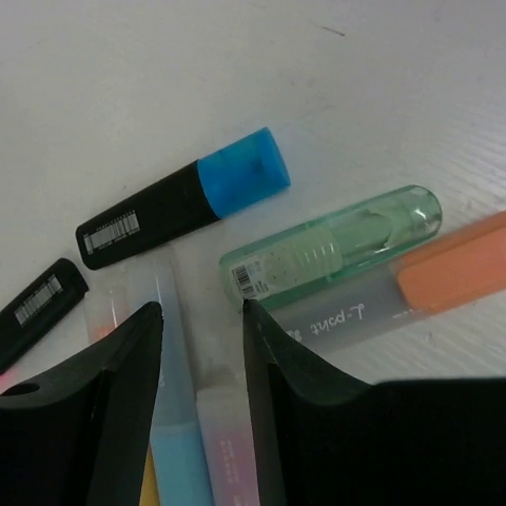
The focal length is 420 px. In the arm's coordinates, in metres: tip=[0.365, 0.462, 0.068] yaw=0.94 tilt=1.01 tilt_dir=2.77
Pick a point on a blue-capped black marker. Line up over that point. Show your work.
Blue-capped black marker: at (244, 173)
Where the gripper would land: (233, 306)
Offset right in the picture ≈ 0.012 m
Offset up in the picture ≈ 0.052 m
Picture right, in the arm's axes = (cos(yaw), sin(yaw)) = (cos(0.94), sin(0.94)) = (0.590, 0.808)
Picture up, in the arm's axes = (-sin(yaw), cos(yaw)) = (-0.808, 0.590)
Move = offset right × picture right + offset up × picture up = 0.012 × (0.590, 0.808) + 0.052 × (-0.808, 0.590) = (-0.035, 0.040) m
Target = tip + move = (0.365, 0.462) + (-0.035, 0.040) = (0.330, 0.502) m
Length of the move = √((-0.035)² + 0.040²) = 0.053 m
Lined up already (within 0.02 m)? 0.053 ≥ 0.02, so no
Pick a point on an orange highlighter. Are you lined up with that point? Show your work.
Orange highlighter: at (500, 252)
Where the gripper would land: (233, 306)
Offset right in the picture ≈ 0.095 m
Offset up in the picture ≈ 0.017 m
Picture right, in the arm's axes = (cos(yaw), sin(yaw)) = (cos(0.94), sin(0.94)) = (0.590, 0.808)
Picture up, in the arm's axes = (-sin(yaw), cos(yaw)) = (-0.808, 0.590)
Move = offset right × picture right + offset up × picture up = 0.095 × (0.590, 0.808) + 0.017 × (-0.808, 0.590) = (0.042, 0.087) m
Target = tip + move = (0.365, 0.462) + (0.042, 0.087) = (0.407, 0.549) m
Length of the move = √(0.042² + 0.087²) = 0.097 m
Lined up (within 0.02 m)? 0.097 ≥ 0.02, so no
